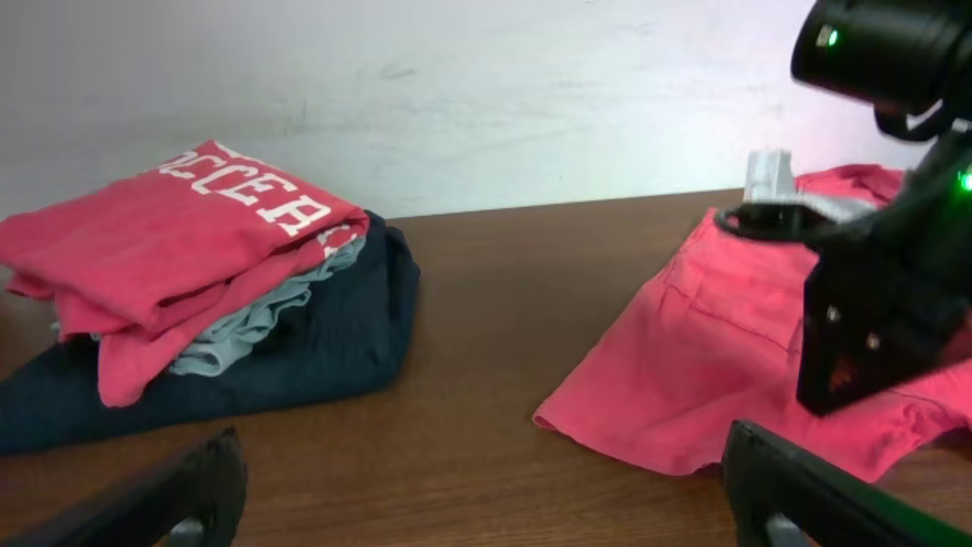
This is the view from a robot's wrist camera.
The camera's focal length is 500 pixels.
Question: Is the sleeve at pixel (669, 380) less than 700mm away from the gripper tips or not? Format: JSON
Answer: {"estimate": true}

